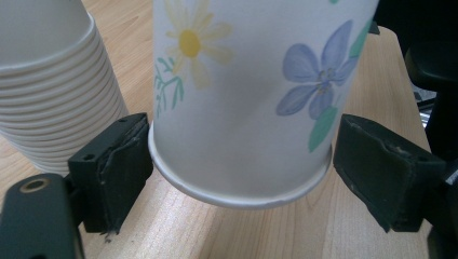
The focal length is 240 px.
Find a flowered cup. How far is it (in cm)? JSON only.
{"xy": [256, 57], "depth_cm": 5.6}
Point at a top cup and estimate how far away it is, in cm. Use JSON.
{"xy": [48, 23], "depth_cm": 10.1}
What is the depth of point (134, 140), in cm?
8.4
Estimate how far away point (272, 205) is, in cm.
7.9
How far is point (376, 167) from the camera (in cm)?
8.0
